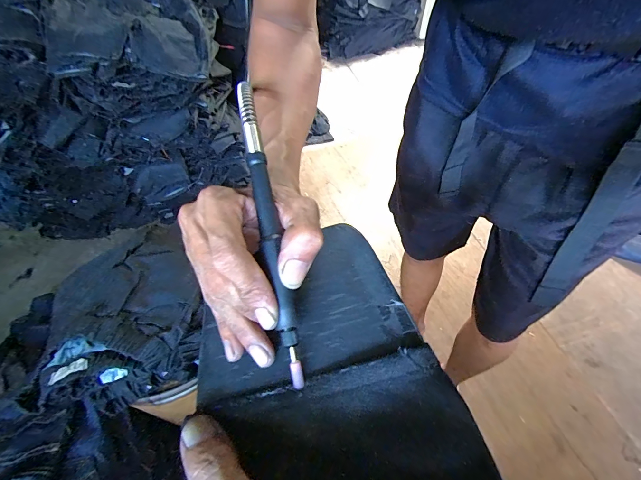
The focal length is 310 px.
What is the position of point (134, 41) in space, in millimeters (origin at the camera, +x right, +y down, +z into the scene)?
(-555, -590, 926)

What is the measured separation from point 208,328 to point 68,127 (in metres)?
1.136

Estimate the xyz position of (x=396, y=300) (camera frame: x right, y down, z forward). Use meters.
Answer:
(0.053, 0.043, 0.219)

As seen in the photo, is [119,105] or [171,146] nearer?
[119,105]

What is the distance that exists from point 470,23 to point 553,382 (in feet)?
3.617

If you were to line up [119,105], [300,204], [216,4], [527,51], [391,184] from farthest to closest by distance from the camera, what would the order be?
[391,184] → [216,4] → [119,105] → [527,51] → [300,204]

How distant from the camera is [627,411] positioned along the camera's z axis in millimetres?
885

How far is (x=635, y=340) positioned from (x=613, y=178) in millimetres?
1070

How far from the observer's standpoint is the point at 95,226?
135.6 centimetres

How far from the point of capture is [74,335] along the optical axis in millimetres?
484

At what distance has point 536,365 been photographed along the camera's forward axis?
1.038m

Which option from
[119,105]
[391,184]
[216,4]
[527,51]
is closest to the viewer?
[527,51]

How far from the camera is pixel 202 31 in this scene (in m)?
1.015

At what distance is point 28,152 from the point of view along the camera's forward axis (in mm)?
1055

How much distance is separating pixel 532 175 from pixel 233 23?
1.350m

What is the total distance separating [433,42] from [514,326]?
0.476 meters

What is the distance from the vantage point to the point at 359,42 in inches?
89.27

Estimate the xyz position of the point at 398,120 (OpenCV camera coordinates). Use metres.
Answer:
(0.646, -0.992, 2.573)

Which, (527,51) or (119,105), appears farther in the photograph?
(119,105)

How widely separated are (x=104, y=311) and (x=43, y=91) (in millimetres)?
850

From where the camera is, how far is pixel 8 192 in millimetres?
1455

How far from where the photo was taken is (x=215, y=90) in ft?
3.811

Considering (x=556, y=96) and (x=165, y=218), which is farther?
(x=165, y=218)
